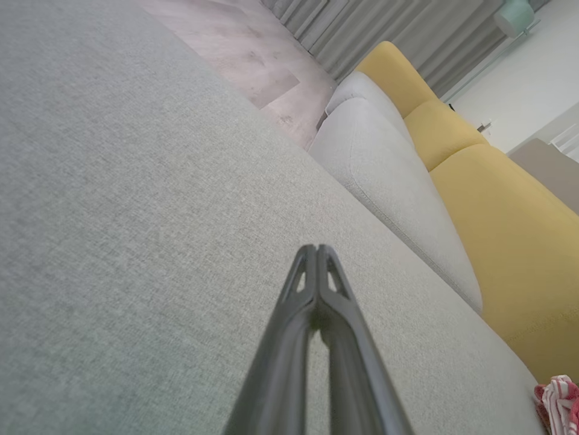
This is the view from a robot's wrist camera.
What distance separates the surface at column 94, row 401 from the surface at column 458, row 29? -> about 156.7 in
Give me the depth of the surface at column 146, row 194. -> about 6.9 in
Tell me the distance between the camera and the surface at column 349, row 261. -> about 10.8 in
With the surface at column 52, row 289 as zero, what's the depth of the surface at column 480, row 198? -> about 39.4 in
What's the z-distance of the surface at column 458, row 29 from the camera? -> about 117.1 in
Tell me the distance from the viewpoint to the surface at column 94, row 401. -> about 4.3 in
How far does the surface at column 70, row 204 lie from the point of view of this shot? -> about 5.7 in
